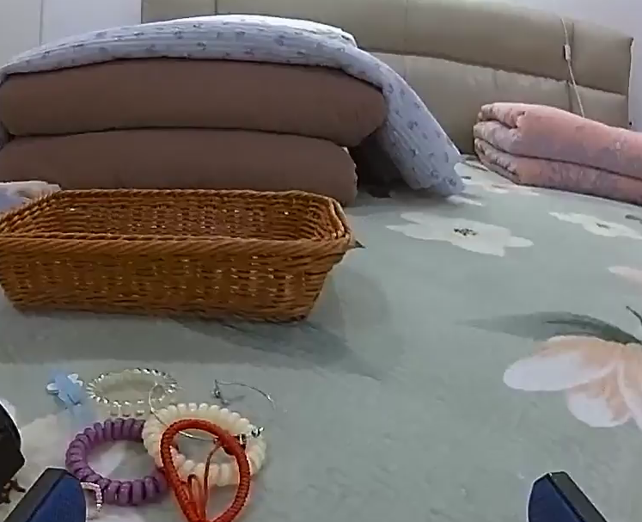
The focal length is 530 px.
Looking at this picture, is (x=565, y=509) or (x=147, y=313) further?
(x=147, y=313)

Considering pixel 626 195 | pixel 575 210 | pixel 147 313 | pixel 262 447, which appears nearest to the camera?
pixel 262 447

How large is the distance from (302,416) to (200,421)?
64mm

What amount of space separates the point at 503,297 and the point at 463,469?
0.255 meters

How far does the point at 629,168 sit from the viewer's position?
1280 mm

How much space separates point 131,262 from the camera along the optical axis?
1.096ft

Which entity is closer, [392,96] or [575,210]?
[392,96]

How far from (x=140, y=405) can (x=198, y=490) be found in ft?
0.261

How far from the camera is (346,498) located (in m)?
0.204

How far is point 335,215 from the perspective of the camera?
1.347ft

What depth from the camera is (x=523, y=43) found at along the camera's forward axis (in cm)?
175.0

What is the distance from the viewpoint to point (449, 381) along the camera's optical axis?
0.304m

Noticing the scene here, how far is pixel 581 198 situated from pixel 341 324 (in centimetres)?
107.9

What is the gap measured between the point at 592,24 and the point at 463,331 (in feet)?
6.518

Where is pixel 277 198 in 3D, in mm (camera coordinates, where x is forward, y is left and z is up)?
(498, 41, 60)

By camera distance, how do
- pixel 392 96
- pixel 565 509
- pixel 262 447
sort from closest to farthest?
pixel 565 509
pixel 262 447
pixel 392 96

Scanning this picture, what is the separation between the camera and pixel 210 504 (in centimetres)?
19.4

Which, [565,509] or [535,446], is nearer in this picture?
[565,509]

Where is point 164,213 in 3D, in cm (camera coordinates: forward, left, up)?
(48.8, 14.8, 4.7)

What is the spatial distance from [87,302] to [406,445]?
0.821 ft

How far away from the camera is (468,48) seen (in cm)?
175.8

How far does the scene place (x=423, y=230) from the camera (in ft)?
2.192

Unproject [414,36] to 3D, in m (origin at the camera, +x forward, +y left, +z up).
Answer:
(1.743, -0.331, 0.803)
